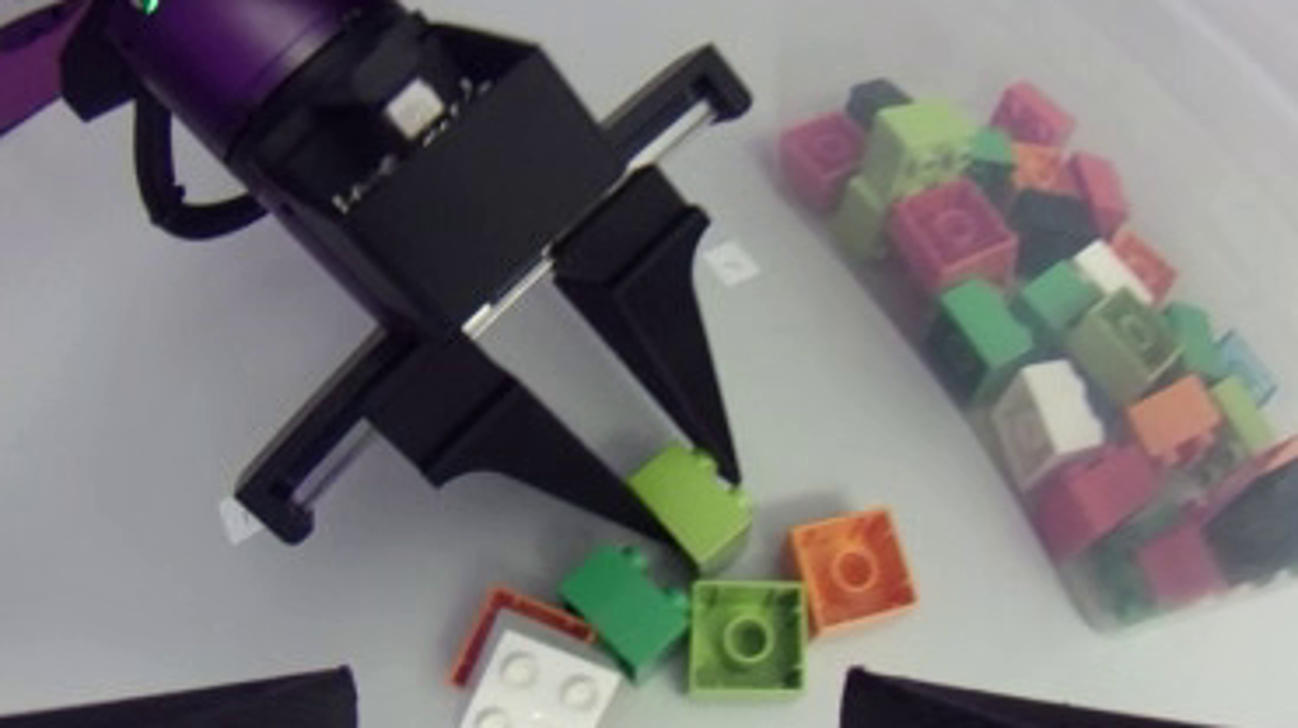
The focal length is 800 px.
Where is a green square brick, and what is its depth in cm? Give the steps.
Location: (746, 645)
Edges: (748, 582), (748, 694)
Apparent size = 694 − 582 = 112 px
Physical size ≈ 3.2 cm
Distance from the camera = focal length × physical size / apparent size = 800 × 3.2 / 112 = 22.9 cm
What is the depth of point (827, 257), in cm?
29.1
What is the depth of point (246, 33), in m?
0.13
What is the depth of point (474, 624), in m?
0.21
